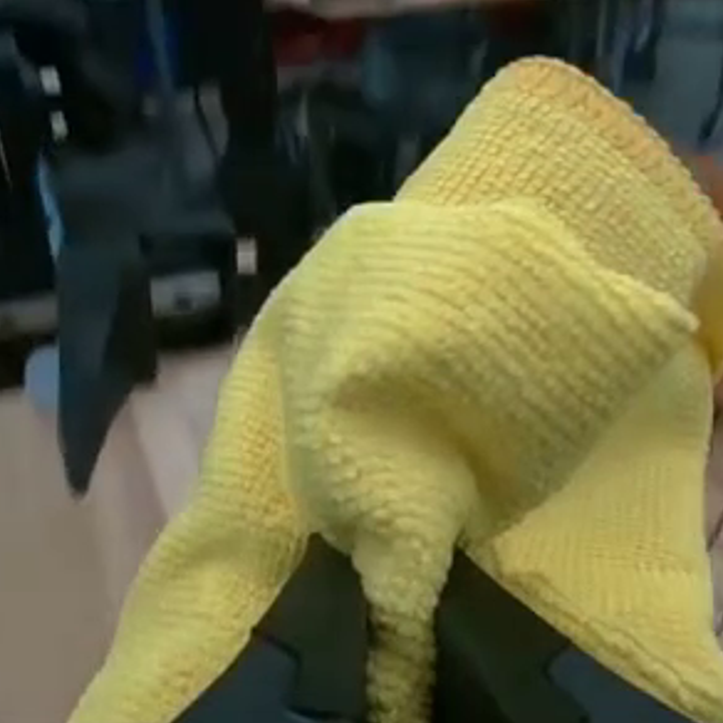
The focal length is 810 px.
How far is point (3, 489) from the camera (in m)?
0.578
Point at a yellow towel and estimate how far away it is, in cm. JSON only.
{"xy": [469, 397], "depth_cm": 9.2}
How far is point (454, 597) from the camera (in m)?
0.085
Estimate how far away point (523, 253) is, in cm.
9.2
